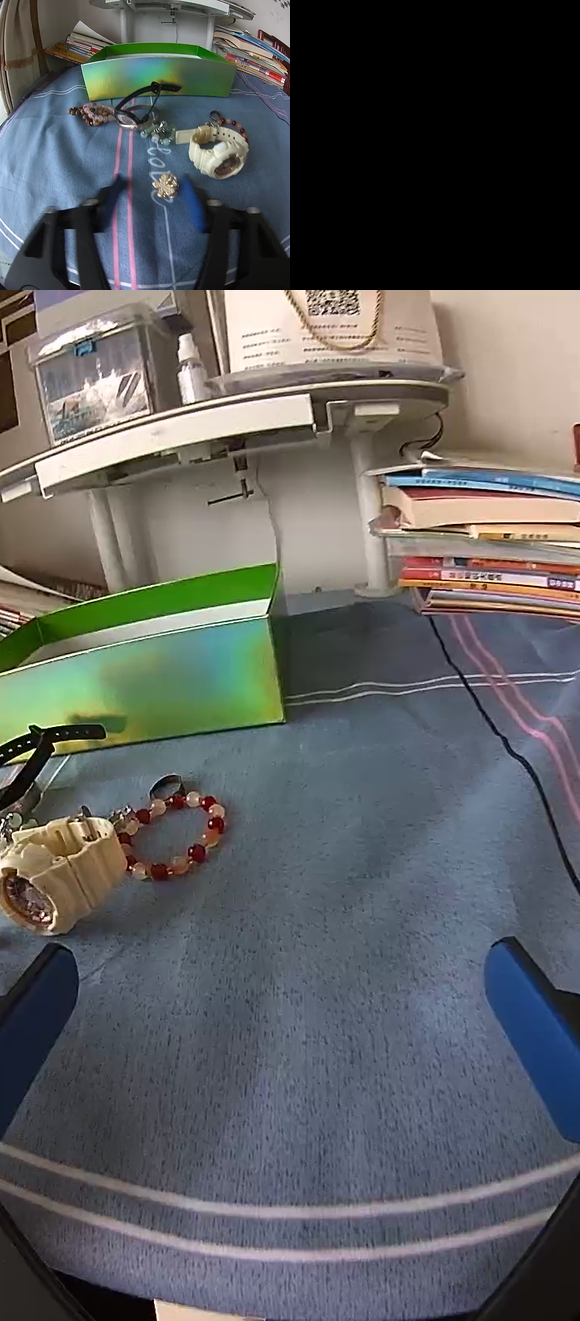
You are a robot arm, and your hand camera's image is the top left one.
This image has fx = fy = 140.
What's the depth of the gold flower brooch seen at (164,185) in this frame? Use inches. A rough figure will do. approximately 5 in
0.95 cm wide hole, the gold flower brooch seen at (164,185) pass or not no
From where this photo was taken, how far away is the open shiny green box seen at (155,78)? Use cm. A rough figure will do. approximately 21 cm
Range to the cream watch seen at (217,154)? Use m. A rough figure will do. approximately 0.11 m
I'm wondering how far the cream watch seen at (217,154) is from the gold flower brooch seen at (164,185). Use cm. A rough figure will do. approximately 5 cm
